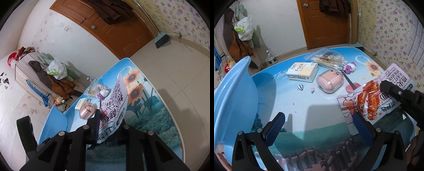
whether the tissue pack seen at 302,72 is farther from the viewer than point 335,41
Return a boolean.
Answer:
False
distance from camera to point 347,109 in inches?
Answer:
Close to 4.9 inches.
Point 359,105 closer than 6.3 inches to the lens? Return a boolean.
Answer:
True
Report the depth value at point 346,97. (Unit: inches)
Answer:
I'd estimate 5.5 inches.
